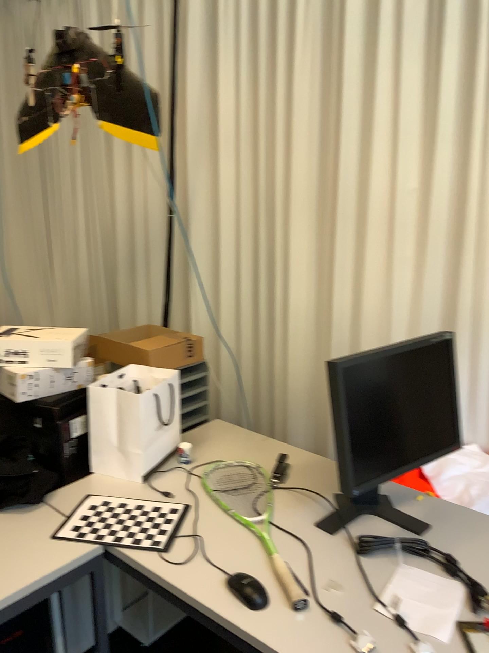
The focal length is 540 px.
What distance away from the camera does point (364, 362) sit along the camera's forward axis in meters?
1.41

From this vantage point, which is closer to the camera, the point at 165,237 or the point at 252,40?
the point at 252,40

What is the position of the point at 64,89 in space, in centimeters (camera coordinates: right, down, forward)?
(-60, -77, 181)

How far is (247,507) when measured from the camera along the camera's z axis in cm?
159

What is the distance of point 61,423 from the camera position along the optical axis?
180 centimetres

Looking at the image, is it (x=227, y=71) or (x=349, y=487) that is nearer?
(x=349, y=487)

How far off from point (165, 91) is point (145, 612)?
6.98ft

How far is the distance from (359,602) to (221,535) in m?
0.40

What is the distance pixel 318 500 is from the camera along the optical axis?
1.64 m

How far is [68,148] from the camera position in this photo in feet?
9.61

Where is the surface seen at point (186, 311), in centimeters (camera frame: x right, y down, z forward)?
(-27, -4, 256)

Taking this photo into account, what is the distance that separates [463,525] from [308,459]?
1.77 feet

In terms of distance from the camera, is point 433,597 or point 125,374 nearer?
point 433,597

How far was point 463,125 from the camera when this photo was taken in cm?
170

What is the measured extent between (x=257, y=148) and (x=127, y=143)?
0.55 meters

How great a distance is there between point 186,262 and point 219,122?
0.61 meters

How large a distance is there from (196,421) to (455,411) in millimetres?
986

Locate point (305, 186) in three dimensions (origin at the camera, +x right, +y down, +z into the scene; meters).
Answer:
(0.24, -0.50, 2.05)

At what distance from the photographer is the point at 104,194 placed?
2.80 metres

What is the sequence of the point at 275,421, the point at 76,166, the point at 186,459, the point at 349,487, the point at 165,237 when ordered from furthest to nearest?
the point at 76,166
the point at 165,237
the point at 275,421
the point at 186,459
the point at 349,487

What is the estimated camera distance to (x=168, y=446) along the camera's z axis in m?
1.85

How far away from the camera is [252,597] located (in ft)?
4.02

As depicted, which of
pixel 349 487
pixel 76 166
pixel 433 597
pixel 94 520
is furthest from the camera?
pixel 76 166
